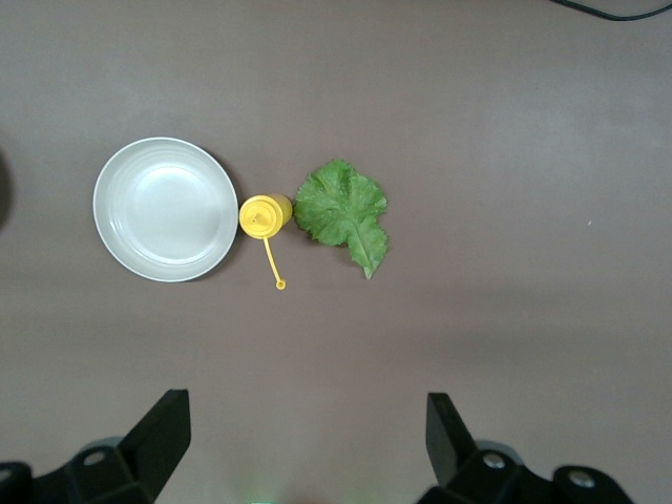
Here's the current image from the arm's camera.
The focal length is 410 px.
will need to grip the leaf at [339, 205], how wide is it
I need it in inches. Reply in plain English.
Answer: The span of the leaf at [339, 205] from edge to edge is 5.6 in.
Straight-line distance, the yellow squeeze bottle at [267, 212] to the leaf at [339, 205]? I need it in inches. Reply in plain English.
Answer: The leaf at [339, 205] lies at a distance from the yellow squeeze bottle at [267, 212] of about 6.4 in.
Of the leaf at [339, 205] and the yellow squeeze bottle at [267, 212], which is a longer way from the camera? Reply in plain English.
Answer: Between the leaf at [339, 205] and the yellow squeeze bottle at [267, 212], the one lying at greater depth is the leaf.
